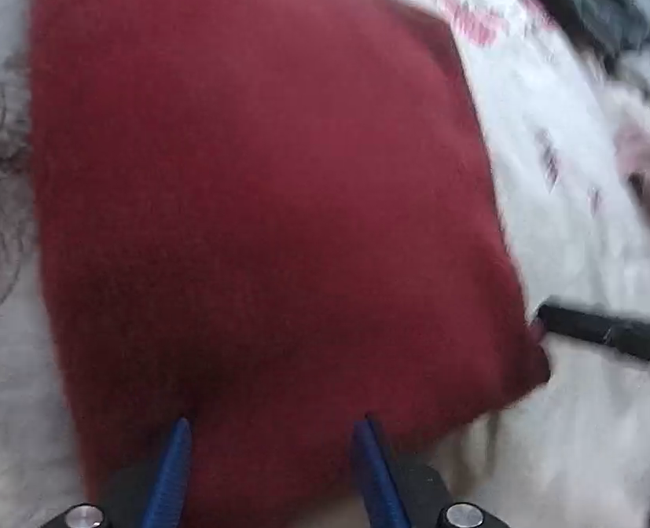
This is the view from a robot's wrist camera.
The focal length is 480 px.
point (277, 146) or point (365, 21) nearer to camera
Point (277, 146)

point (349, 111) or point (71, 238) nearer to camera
Point (71, 238)

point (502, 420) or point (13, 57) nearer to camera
Point (13, 57)

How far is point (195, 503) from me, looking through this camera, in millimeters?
Around 105 mm

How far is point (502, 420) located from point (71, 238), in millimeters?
Around 221 mm

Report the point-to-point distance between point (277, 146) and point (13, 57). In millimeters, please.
Around 99 mm

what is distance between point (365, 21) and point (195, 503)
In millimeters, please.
Around 201 mm

